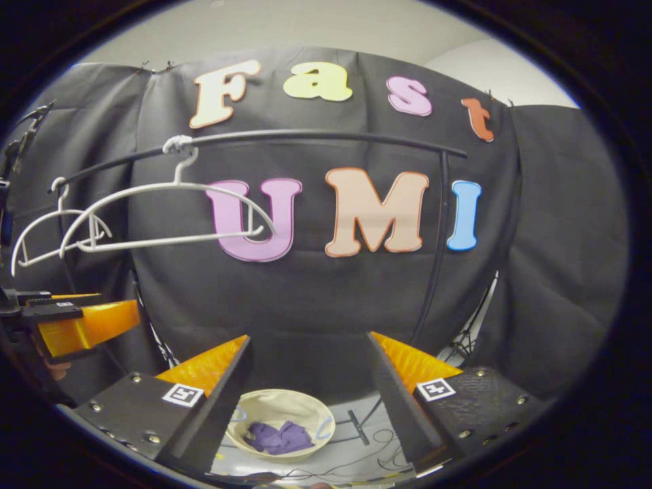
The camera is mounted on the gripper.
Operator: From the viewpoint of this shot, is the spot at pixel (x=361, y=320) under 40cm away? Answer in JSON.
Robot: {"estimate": false}
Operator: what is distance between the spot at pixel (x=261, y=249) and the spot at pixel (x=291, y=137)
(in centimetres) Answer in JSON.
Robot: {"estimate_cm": 45.3}
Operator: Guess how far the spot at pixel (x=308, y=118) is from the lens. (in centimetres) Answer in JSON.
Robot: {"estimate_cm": 59.3}
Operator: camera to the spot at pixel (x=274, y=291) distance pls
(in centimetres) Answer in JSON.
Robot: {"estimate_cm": 69.9}
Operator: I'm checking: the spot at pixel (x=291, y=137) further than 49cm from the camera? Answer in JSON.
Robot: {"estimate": false}
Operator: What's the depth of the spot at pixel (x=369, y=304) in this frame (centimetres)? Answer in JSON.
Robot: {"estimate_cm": 75.0}
